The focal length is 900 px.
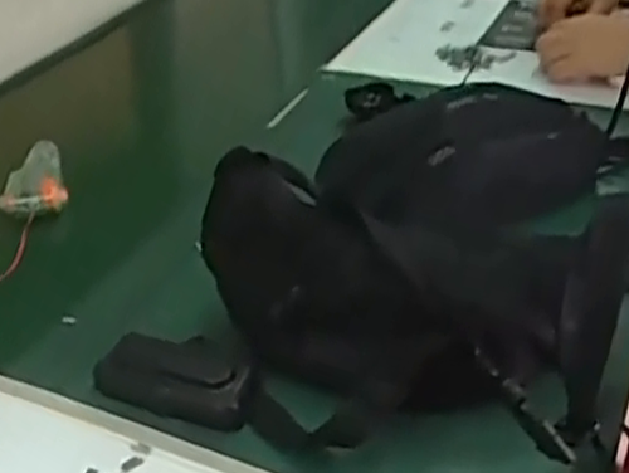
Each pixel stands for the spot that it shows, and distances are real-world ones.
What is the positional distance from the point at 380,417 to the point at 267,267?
13.2 cm

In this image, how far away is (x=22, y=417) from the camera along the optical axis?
0.57m

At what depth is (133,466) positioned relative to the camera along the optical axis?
538 mm

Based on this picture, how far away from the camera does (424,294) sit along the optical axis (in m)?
0.56

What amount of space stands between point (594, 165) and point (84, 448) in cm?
48.9

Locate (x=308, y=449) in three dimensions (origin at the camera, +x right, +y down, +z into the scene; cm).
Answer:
(-0.4, 12.9, 54.3)

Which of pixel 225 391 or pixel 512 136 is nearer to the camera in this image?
pixel 225 391

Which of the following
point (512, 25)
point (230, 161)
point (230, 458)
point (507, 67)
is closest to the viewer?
point (230, 458)

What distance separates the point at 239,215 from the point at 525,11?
752 millimetres

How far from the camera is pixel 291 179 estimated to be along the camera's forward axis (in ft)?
1.94

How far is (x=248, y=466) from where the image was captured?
540mm

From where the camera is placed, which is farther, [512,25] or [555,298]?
[512,25]

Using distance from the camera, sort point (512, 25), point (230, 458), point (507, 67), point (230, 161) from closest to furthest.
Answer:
point (230, 458) < point (230, 161) < point (507, 67) < point (512, 25)

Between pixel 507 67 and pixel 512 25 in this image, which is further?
pixel 512 25

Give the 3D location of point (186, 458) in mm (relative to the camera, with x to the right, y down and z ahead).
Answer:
(-79, 137, 546)

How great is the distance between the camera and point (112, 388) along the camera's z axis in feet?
1.94

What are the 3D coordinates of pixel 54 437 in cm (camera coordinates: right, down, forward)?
(-16.5, 12.8, 55.8)

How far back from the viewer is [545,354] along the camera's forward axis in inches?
22.89

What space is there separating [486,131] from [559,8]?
42.8cm

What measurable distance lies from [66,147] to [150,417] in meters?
2.23

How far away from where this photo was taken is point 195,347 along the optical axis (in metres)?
0.61

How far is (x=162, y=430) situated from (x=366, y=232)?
18.1cm

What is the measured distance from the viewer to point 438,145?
72.3 centimetres
